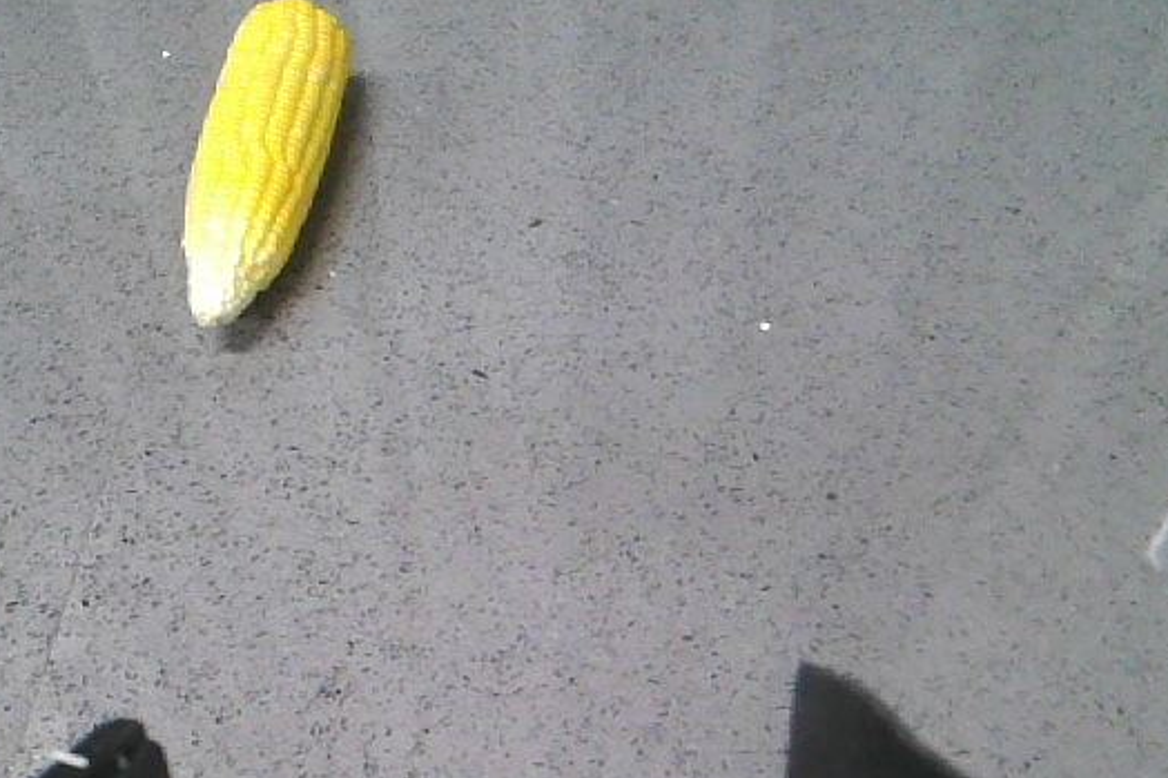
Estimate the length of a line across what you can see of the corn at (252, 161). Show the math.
Real size: about 4.5 cm
Edge pixels: (199, 144), (315, 182)
Size in the image = sqrt((315 - 199)^2 + (182 - 144)^2) = 122 px
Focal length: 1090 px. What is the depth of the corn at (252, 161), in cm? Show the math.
Distance from the camera = focal length * real size / size in the image = 1090 * 4.5 / 122 = 40.2 cm
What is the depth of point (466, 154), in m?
0.47
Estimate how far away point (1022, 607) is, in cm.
31.9
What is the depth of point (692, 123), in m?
0.48
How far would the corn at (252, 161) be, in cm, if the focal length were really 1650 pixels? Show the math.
Distance from the camera = focal length * real size / size in the image = 1650 * 4.5 / 122 = 60.9 cm
